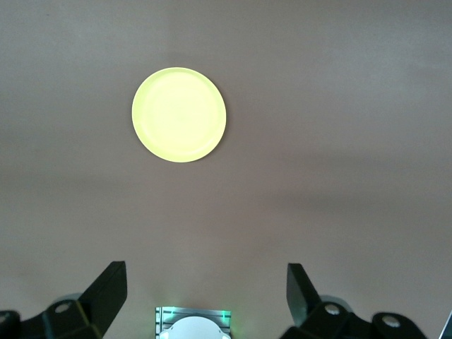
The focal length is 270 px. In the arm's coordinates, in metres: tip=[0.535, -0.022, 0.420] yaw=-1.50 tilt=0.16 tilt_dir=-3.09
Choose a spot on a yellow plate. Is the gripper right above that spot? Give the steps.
Yellow plate: at (179, 114)
Spot straight below the gripper: (220, 143)
Gap right in the image ~ -0.083 m
Gap up in the image ~ 0.061 m
Image right, in the arm's axes = (cos(yaw), sin(yaw)) = (cos(-1.50), sin(-1.50)) = (0.071, -0.997)
Image up, in the arm's axes = (-sin(yaw), cos(yaw)) = (0.997, 0.071)
Move = gap right * image right + gap up * image up = -0.083 * (0.071, -0.997) + 0.061 * (0.997, 0.071) = (0.055, 0.087) m
New position = tip + move = (0.535, -0.022) + (0.055, 0.087) = (0.590, 0.065) m
Distance to move = sqrt(0.055**2 + 0.087**2) = 0.103 m
Lined up (within 0.02 m)? 0.103 >= 0.02, so no
